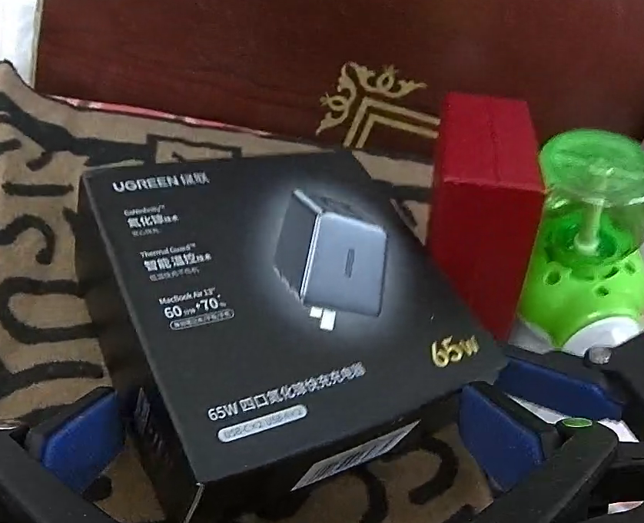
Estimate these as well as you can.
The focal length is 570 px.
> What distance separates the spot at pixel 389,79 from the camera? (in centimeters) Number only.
29.7
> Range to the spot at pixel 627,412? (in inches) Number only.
6.1
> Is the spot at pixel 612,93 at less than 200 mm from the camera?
no
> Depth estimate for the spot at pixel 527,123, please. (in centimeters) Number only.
19.9
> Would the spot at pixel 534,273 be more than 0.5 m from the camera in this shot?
no
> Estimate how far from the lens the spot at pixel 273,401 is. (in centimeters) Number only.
13.0
